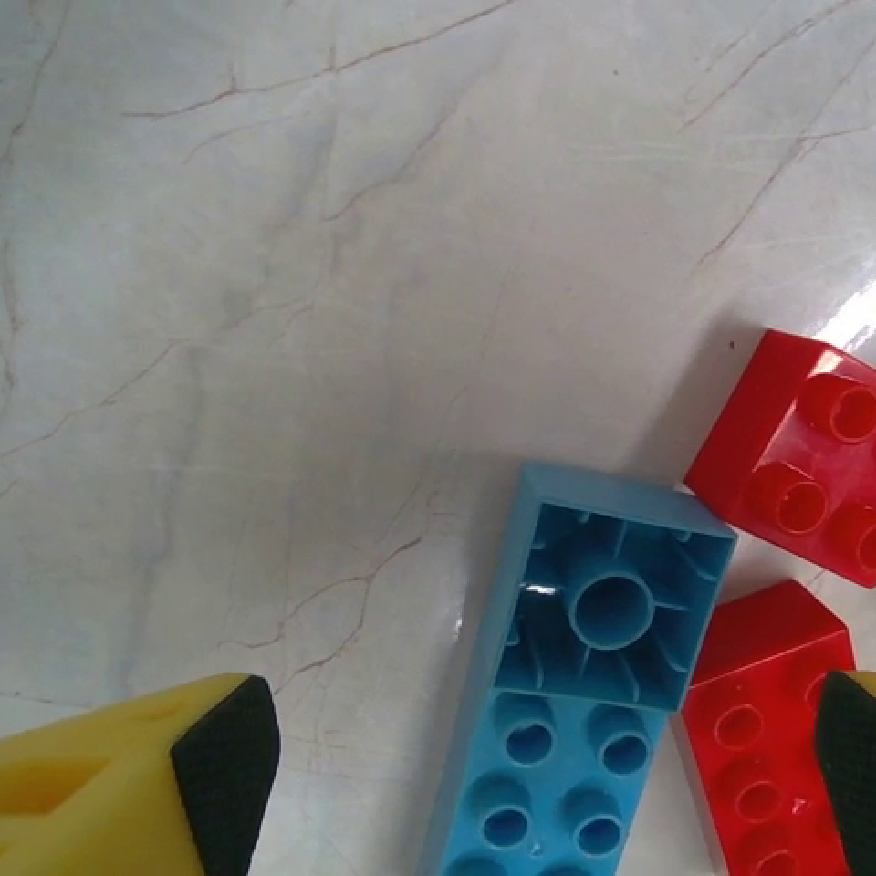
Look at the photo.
Prompt: If I nudge the blue lego near (597, 630) closer to the red brick near (756, 732), which way does it travel in the photo, left or right?
[1] right
[2] left
Response: 1

Prompt: If something struck the red brick near (756, 732) on its left as seen in the photo, would the red brick near (756, 732) move toward the middle or the edge of the frame?
[1] the edge
[2] the middle
Response: 1

